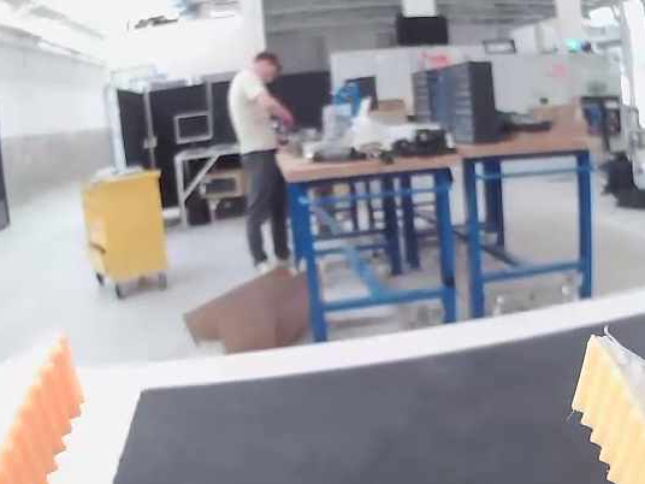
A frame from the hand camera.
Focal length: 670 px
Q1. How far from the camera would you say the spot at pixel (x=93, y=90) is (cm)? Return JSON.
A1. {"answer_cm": 908.6}

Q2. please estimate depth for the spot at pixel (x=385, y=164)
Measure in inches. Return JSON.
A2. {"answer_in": 117.8}

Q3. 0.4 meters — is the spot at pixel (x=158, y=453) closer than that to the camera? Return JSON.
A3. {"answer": false}

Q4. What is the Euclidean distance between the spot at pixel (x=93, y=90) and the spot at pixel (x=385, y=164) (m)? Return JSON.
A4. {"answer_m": 7.364}

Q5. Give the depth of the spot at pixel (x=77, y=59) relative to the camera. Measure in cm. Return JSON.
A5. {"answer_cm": 873.3}

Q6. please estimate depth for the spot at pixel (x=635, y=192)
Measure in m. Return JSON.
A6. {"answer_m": 6.324}

